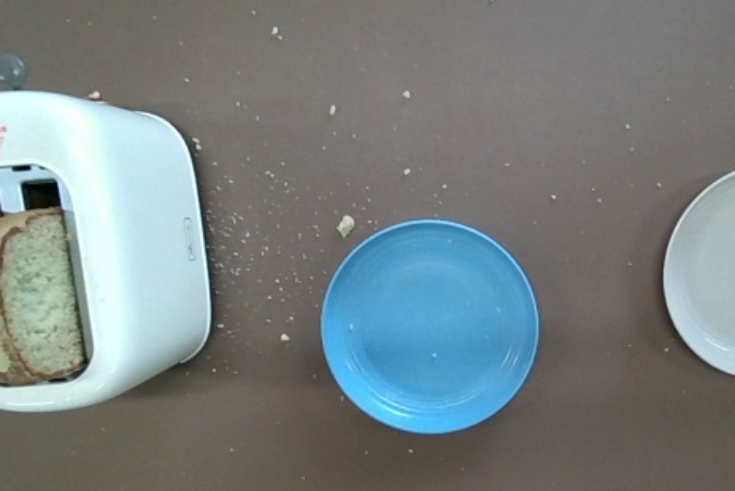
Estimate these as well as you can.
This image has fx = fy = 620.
1. Does the white toaster come before or after the image centre in a left-to-right scan?
[a] after
[b] before
b
2. If this photo were rotated 360 degrees, which side would the white toaster be on, left or right?
[a] right
[b] left
b
